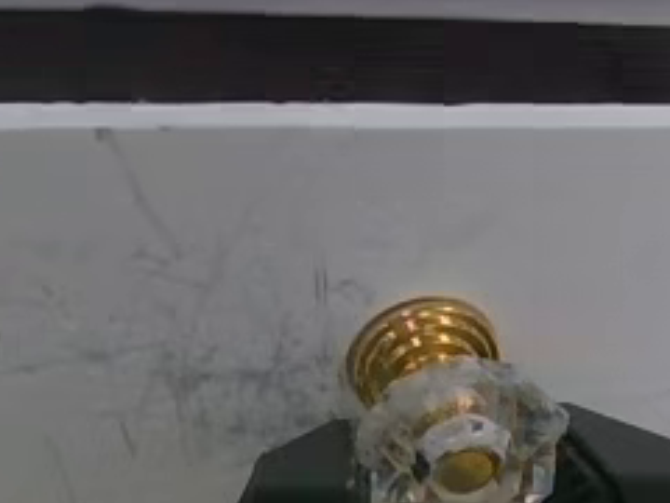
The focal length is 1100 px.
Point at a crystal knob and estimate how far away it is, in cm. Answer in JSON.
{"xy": [456, 434], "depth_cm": 8.8}
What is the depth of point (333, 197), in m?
0.088
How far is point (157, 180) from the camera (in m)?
0.085
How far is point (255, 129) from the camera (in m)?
0.084
